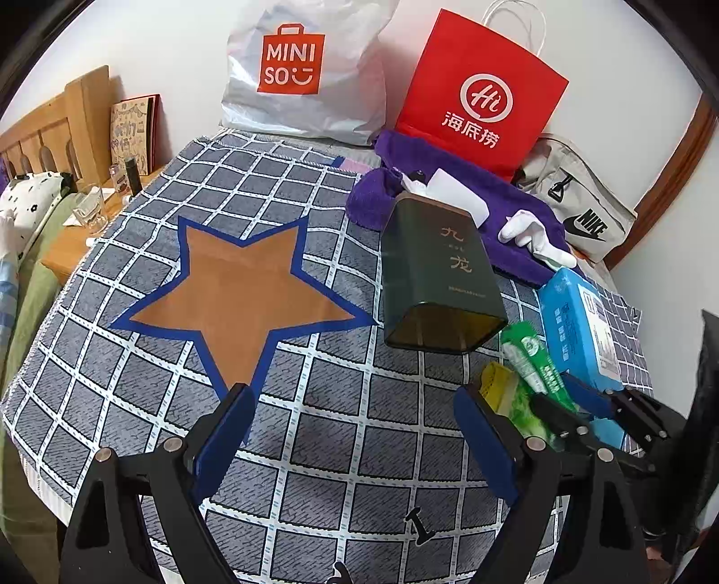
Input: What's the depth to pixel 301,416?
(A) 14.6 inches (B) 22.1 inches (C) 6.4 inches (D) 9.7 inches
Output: (C) 6.4 inches
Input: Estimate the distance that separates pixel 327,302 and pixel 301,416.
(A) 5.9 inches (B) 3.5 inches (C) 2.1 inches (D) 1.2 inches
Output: (B) 3.5 inches
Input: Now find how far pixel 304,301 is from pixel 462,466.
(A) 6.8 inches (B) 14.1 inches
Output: (A) 6.8 inches
